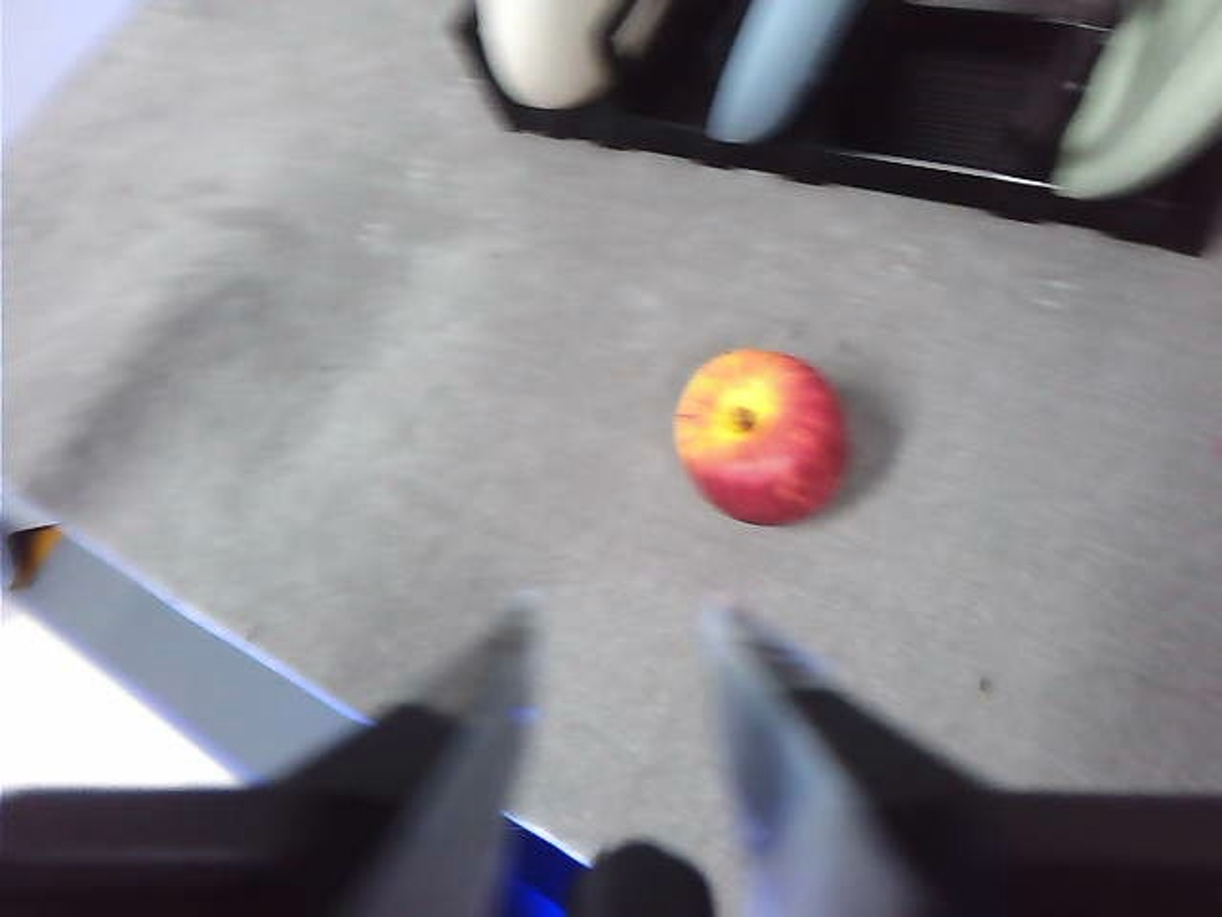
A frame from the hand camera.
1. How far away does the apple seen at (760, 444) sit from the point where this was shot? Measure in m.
0.335 m
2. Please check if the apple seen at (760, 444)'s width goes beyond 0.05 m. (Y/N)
Y
